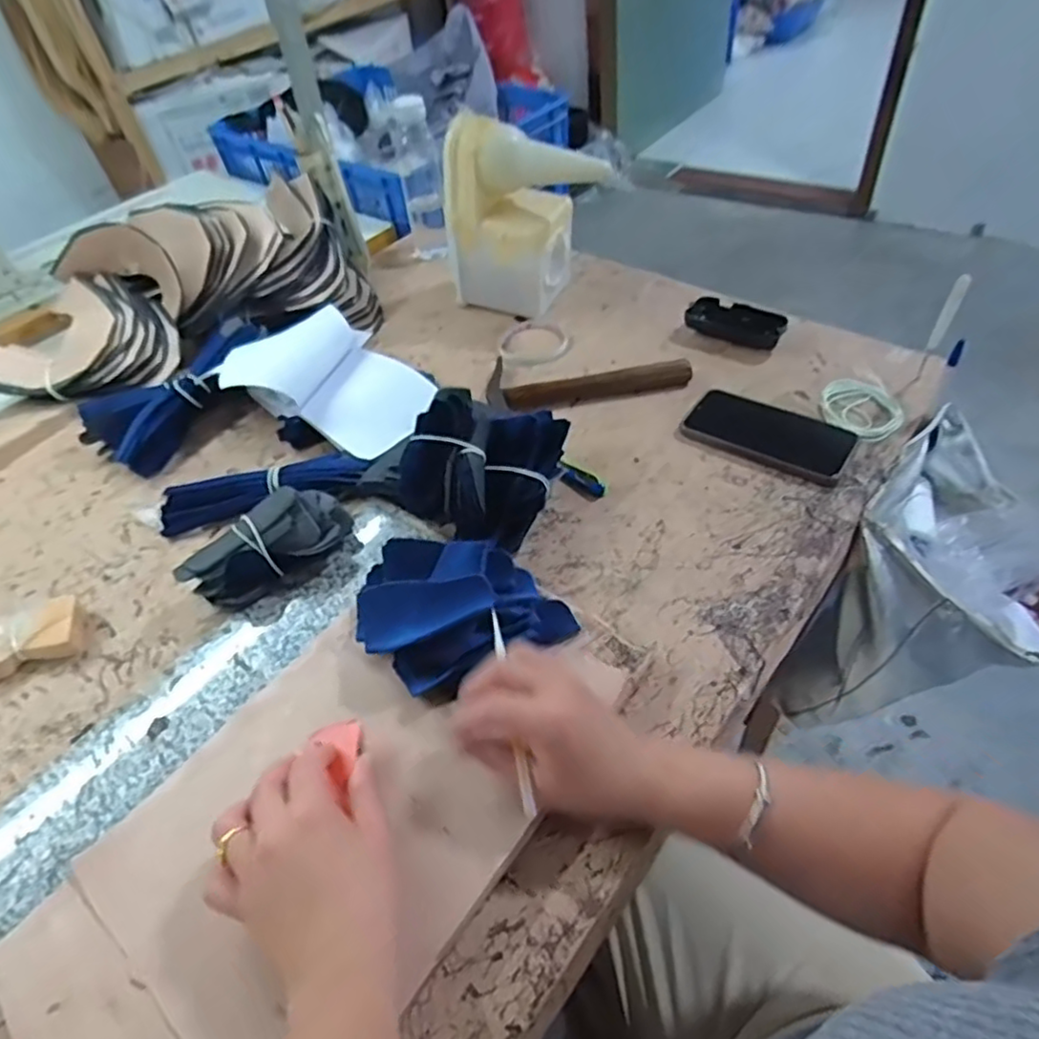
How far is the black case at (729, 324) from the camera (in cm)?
76.1
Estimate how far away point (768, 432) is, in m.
0.643
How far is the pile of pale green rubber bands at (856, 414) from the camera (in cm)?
65.7
